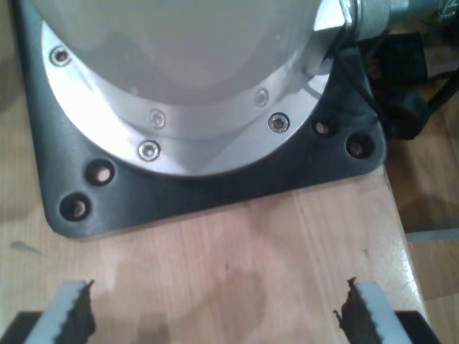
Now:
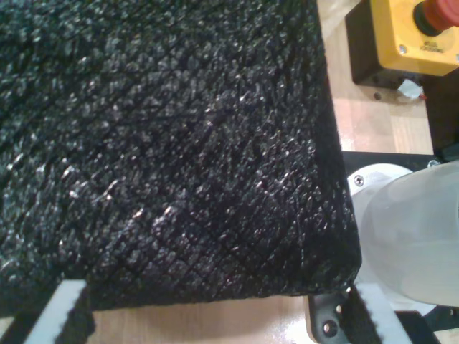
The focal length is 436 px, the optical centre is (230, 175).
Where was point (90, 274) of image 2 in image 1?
out of view
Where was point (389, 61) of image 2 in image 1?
out of view
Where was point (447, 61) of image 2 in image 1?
out of view
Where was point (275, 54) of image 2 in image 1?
out of view
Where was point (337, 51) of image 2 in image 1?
out of view
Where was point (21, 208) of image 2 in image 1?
out of view
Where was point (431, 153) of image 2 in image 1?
out of view
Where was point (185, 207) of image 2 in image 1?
out of view
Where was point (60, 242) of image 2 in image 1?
out of view
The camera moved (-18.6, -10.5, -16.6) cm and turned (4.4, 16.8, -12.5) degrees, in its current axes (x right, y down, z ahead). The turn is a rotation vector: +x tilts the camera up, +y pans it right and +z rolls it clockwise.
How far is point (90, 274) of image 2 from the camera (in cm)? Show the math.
Same point in image 1: out of view, so can't triangulate
Estimated depth ≈ 18.4 cm
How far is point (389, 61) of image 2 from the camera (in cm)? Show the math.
Same point in image 1: out of view, so can't triangulate
Estimated depth ≈ 34.3 cm
